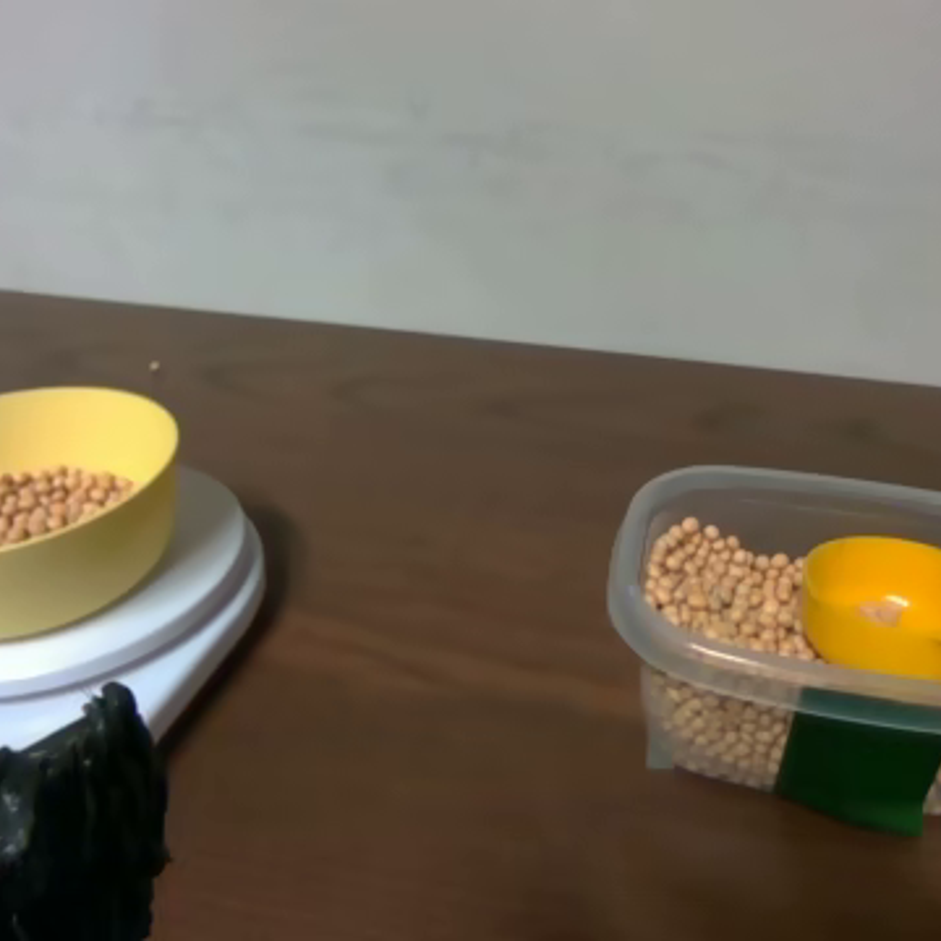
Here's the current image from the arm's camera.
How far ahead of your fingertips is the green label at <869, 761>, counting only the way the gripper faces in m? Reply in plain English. 0.128 metres ahead.
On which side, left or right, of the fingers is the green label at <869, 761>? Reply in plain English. Going by the photo, right.
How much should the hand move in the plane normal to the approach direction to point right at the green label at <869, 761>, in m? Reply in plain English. Shift 0.095 metres to the right and 0.120 metres down.
